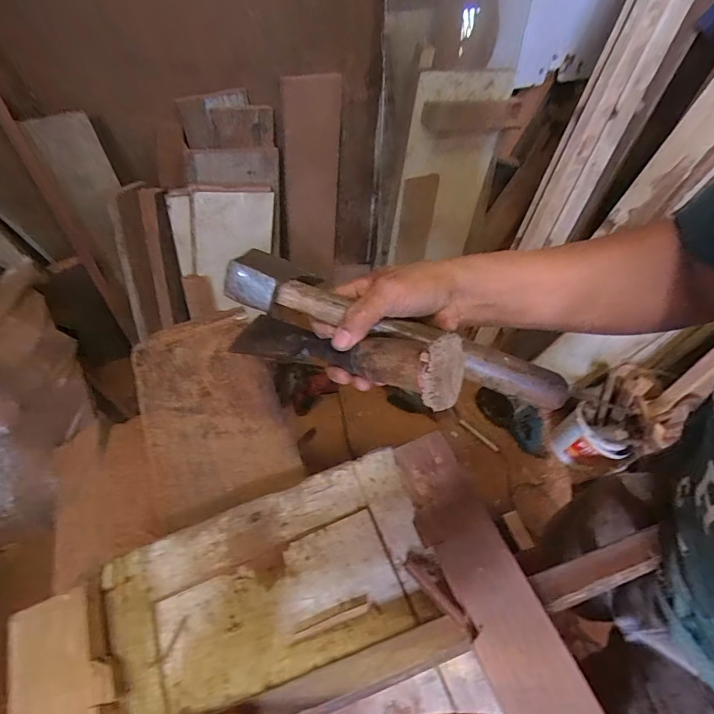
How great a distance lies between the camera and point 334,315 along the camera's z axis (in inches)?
14.01

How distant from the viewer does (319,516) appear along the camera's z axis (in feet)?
1.705

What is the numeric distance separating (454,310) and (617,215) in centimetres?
126.2

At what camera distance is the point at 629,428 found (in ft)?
4.048

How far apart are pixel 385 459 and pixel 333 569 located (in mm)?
148

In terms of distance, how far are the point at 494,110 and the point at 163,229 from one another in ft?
3.557

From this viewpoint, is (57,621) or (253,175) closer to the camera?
(57,621)

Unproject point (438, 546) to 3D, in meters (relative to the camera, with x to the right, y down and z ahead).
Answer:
(0.088, 0.207, 0.450)

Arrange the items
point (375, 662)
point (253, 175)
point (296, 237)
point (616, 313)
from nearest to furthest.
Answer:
1. point (616, 313)
2. point (375, 662)
3. point (253, 175)
4. point (296, 237)

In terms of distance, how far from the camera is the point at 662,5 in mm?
1019

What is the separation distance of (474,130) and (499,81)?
146mm

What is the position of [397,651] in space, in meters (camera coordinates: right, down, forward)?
(0.041, 0.302, 0.423)

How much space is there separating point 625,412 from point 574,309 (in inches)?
42.27

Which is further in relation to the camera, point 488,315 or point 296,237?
point 296,237

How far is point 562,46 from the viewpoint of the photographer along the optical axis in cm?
127.9

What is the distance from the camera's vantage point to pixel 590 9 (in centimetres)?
123.3

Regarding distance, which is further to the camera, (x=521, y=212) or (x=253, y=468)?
(x=521, y=212)

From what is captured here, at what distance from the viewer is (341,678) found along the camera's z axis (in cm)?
41.6

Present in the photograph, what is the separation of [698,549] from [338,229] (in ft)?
5.611

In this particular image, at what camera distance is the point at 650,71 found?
3.685 ft

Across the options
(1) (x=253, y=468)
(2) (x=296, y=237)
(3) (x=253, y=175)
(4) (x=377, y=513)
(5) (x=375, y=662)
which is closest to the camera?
(5) (x=375, y=662)

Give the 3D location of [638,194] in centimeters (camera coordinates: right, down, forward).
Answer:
(83.7, -48.2, 122.6)

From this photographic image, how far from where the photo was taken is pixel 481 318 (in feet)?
1.256
